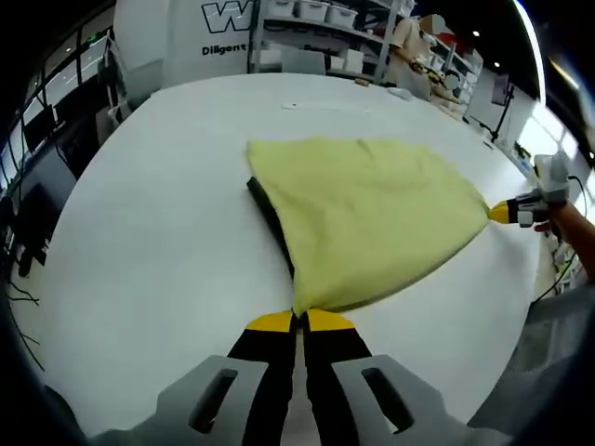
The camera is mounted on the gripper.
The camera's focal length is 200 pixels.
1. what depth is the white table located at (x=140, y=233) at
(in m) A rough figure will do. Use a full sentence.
Measured from the camera, the white table located at (x=140, y=233) is 0.15 meters away.
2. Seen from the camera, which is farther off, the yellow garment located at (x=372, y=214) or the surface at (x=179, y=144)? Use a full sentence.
From the camera's viewpoint, the farther of the yellow garment located at (x=372, y=214) and the surface at (x=179, y=144) is the surface at (x=179, y=144).
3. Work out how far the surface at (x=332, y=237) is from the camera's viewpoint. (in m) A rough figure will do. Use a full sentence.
The camera sees the surface at (x=332, y=237) at a depth of 0.16 meters.
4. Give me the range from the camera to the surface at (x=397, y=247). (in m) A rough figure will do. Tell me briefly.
The depth of the surface at (x=397, y=247) is 0.16 meters.
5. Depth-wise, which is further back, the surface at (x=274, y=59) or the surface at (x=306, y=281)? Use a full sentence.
Of the surface at (x=274, y=59) and the surface at (x=306, y=281), the one sitting further away is the surface at (x=274, y=59).
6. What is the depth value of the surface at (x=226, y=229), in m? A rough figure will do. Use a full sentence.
The surface at (x=226, y=229) lies at roughly 0.16 meters from the camera.
